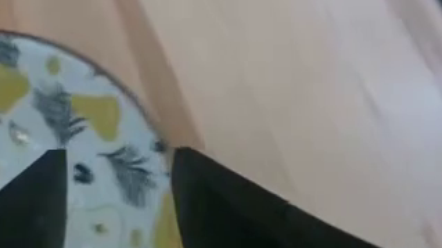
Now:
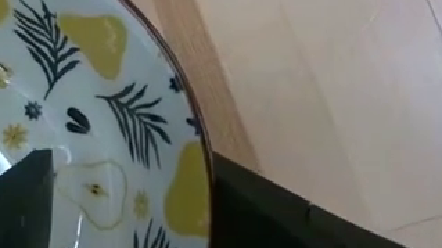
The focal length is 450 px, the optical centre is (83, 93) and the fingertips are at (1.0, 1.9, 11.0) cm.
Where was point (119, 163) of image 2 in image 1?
[117, 206]
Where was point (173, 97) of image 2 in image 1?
[156, 157]
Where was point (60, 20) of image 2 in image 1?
[72, 97]
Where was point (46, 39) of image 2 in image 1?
[59, 110]
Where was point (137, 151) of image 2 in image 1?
[130, 197]
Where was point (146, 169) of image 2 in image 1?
[137, 210]
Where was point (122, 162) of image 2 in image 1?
[119, 206]
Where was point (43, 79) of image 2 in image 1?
[54, 140]
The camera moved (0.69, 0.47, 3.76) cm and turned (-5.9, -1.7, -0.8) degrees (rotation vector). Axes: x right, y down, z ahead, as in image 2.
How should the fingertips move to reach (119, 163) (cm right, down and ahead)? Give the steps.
In image 1: (117, 206)
Lens distortion: small
Corrected for the turn = (117, 206) rotated by (5.9, 1.7, 0.8) degrees = (128, 159)
Disparity in x = 128 - 119 = 9 px, too small to triangulate
Estimated depth ≈ 11.4 cm
Right of the camera = (x - centre x) * depth / focal length = (119 - 83) * 11.4 / 450 = 0.9 cm
Down from the camera = (y - centre y) * depth / focal length = (163 - 93) * 11.4 / 450 = 1.8 cm
Offset = (right, down, depth) - fingertips = (0.9, 1.8, 11.4) - (1.0, 1.9, 11.0) = (-0.1, -0.1, 0.4) cm
Between the fingers? yes
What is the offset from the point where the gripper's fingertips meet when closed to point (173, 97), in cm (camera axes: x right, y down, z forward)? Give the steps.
In image 1: (156, 157)
Lens distortion: small
Corrected for the turn = (156, 157) rotated by (5.9, 1.7, 0.8) degrees = (168, 112)
Disparity in y = 112 - 97 = 15 px
Pixels from centre = 112 - 93 = 19 px
Depth = (focal length * move down - pixels from centre * move ahead) / disparity = (450 * 0.47 - 19 * 3.76) / 15 = (211.5 - 71.44) / 15 = 140.06 / 15 = 9.3 cm
Right of the camera = (x - centre x) * depth / focal length = (173 - 83) * 9.3 / 450 = 1.9 cm
Down from the camera = (y - centre y) * depth / focal length = (97 - 93) * 9.3 / 450 = 0.1 cm
Offset = (right, down, depth) - fingertips = (1.9, 0.1, 9.3) - (1.0, 1.9, 11.0) = (0.9, -1.8, -1.7) cm
Between the fingers? no
